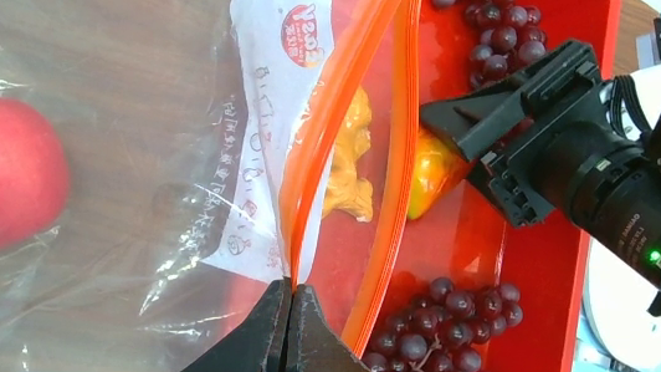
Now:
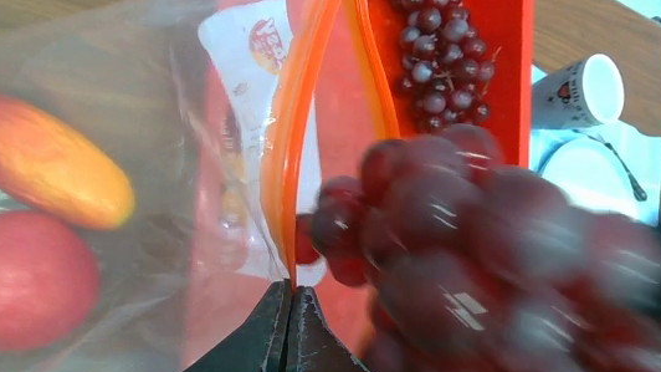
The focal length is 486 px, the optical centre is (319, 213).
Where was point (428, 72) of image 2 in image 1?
hidden
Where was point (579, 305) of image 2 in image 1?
moved
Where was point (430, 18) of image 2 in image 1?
[506, 37]
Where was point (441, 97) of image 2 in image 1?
hidden
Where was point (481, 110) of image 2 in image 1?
hidden
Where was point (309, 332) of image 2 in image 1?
on the gripper
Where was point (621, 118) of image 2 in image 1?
out of view
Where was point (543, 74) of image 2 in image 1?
hidden
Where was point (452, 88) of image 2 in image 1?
hidden
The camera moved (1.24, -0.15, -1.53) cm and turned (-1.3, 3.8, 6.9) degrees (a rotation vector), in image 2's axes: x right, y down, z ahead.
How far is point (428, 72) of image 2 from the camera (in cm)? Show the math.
In image 1: hidden, so can't triangulate
Depth by eye ≈ 42.2 cm
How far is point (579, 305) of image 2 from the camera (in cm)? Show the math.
In image 1: it moved, so can't triangulate
Depth by eye ≈ 10.3 cm
